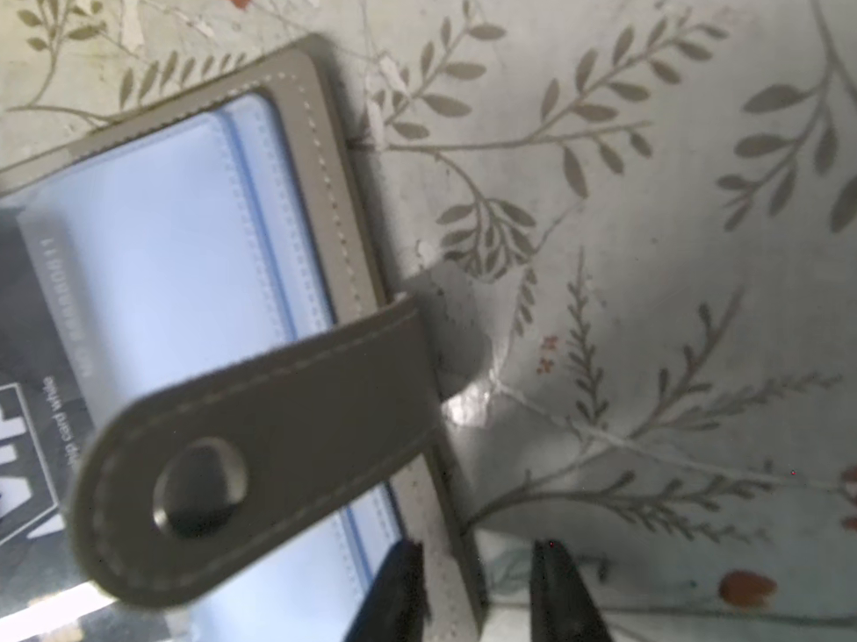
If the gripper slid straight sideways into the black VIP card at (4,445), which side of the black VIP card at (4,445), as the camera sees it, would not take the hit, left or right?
left
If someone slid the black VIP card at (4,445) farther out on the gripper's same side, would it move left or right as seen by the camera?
left
